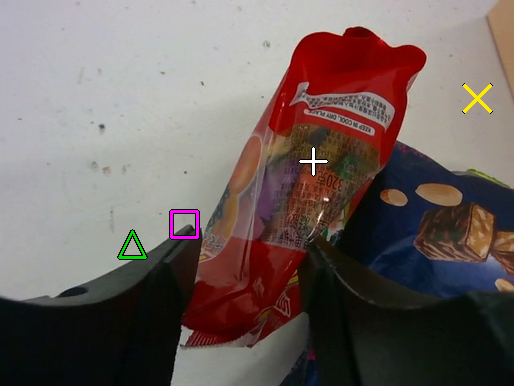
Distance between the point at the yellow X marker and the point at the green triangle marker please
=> 329 mm
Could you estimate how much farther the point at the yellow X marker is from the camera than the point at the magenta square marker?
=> 43 mm
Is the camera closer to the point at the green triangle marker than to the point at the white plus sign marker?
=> No
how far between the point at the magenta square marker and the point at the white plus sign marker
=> 148 mm
